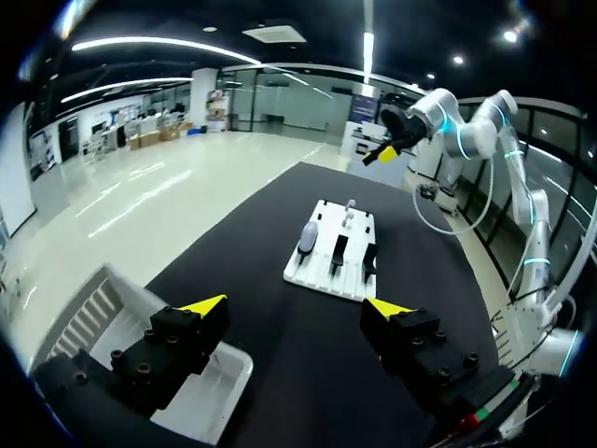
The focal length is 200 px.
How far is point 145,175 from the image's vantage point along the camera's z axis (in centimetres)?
245.5

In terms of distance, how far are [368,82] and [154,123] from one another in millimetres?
5900

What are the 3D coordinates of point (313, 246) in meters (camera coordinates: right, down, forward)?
(0.022, 0.035, 0.348)

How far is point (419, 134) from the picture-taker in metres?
0.365

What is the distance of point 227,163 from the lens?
291.0 cm

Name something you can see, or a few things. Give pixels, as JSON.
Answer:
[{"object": "grey box", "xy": [84, 314]}]

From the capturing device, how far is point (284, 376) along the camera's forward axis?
7.05 inches

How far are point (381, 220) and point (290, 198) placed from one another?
26.5 centimetres

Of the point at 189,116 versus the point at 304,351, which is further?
the point at 189,116

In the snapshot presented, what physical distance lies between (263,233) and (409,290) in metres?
0.309

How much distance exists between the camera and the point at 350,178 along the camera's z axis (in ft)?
2.585

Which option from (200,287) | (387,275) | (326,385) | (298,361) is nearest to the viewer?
(326,385)

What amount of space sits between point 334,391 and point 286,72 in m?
5.915

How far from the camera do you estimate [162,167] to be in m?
2.711

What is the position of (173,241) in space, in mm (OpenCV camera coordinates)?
(-1073, 117, 1390)

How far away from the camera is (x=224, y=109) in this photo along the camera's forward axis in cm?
481.3

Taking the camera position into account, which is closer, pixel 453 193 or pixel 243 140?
pixel 453 193

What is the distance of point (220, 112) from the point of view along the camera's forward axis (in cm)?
479.0
